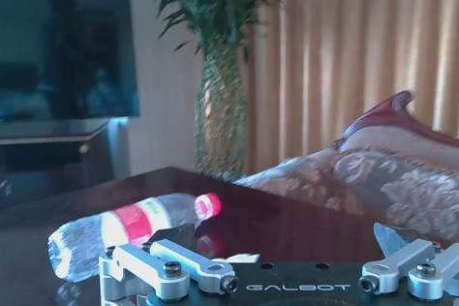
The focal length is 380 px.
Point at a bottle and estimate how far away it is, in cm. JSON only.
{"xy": [76, 244], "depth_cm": 38.6}
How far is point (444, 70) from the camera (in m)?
2.039
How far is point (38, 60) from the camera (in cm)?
215.2
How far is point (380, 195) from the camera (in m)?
1.458
